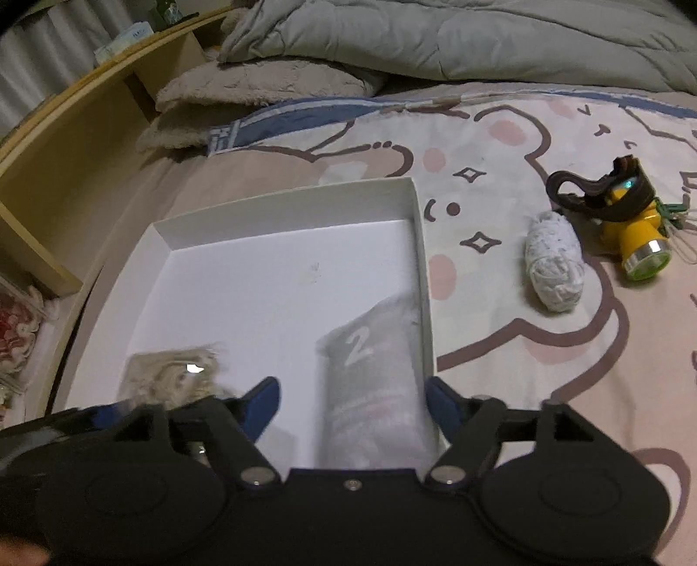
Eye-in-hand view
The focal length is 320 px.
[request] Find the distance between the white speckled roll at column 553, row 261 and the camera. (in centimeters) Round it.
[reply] 19 cm
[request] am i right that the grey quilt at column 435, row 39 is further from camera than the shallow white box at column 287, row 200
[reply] yes
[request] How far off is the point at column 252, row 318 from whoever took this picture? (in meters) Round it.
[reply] 0.28 m
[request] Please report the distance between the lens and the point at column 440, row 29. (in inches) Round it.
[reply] 17 in
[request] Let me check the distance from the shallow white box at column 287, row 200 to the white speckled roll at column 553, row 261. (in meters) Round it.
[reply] 0.25 m
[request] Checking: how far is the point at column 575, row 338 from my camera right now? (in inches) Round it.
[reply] 8 in
